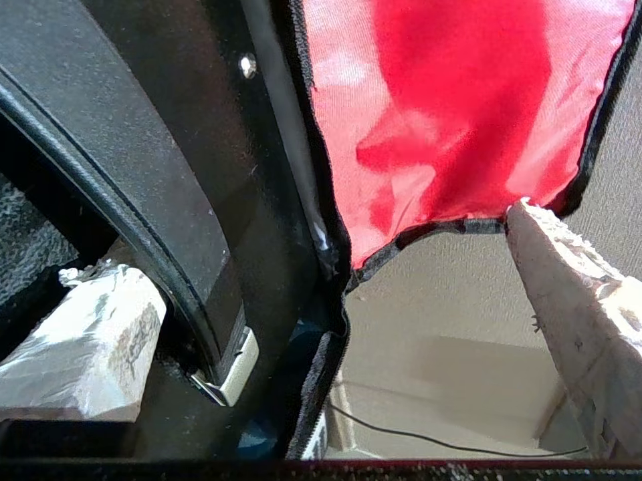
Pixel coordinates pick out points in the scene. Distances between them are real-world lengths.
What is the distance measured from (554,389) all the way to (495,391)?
0.07 meters

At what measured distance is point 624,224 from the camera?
30.6 cm

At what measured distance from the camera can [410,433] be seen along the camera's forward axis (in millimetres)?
672

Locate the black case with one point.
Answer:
(160, 174)

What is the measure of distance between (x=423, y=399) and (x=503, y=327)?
8.17 inches

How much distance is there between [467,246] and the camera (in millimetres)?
376

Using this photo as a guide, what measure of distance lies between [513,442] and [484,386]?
0.12 m

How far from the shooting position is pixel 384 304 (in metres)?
0.48

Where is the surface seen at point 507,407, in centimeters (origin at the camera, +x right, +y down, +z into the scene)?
(22.0, 19.7, 51.2)

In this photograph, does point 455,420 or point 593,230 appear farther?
point 455,420

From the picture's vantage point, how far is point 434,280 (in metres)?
0.42

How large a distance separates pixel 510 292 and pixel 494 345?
0.08 metres

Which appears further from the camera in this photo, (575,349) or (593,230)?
(593,230)

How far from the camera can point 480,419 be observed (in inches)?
21.94

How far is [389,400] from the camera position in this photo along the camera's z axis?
2.059 ft

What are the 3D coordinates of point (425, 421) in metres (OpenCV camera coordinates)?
(0.150, 0.262, 0.624)

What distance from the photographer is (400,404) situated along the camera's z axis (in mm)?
623

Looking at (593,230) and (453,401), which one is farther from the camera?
(453,401)
